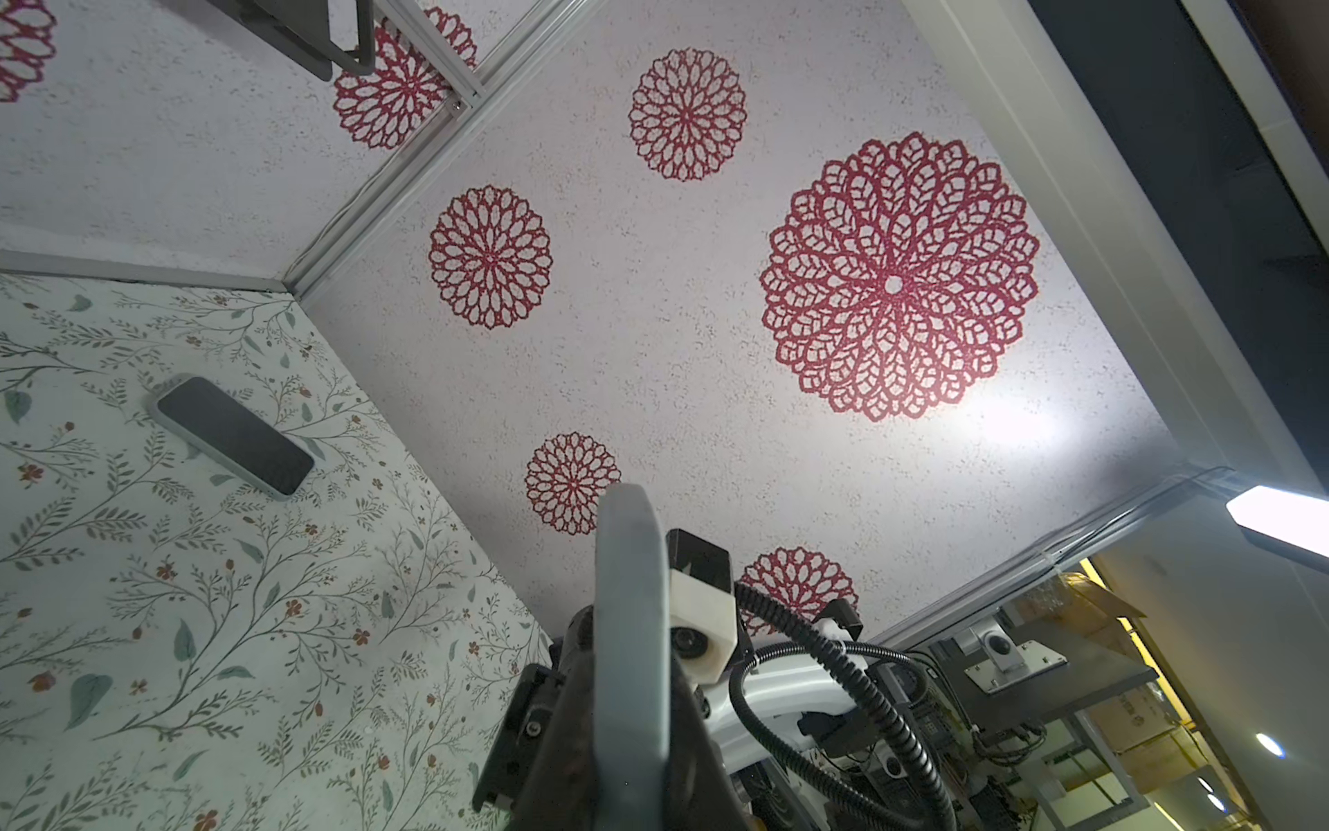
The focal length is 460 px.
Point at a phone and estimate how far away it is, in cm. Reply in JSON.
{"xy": [196, 410], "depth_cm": 48.1}
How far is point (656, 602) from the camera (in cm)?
7.2
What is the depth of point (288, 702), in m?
0.407
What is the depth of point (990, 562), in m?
0.751
